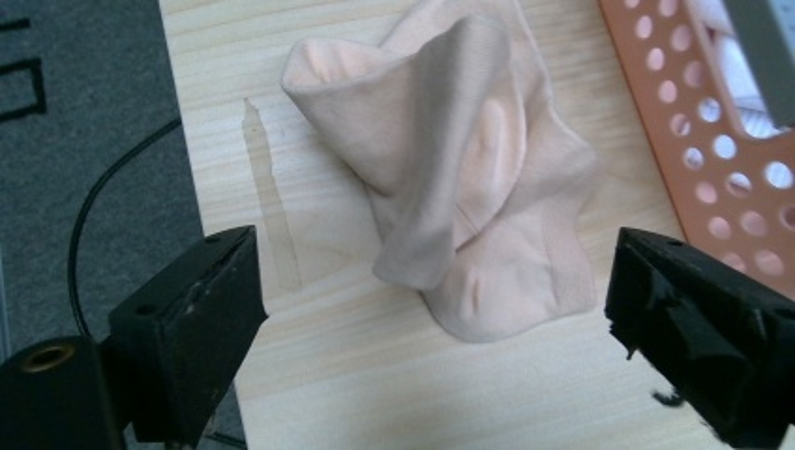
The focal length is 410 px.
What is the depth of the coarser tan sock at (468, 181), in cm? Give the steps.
True span ≈ 14.9 cm
Edges: (394, 30), (538, 322)
Apparent span = √((538 - 394)² + (322 - 30)²) = 326 px
Depth = focal length · true span / apparent span = 410 · 14.9 / 326 = 18.7 cm
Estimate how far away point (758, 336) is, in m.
0.060
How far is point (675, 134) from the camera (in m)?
0.172
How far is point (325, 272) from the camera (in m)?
0.179
